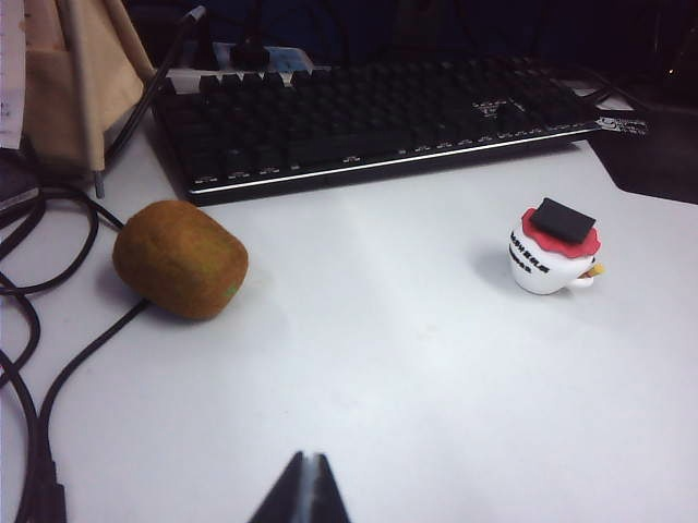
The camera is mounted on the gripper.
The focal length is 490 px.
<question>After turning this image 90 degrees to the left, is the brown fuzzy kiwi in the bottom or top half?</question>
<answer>bottom</answer>
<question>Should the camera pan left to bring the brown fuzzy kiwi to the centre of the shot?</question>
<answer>yes</answer>
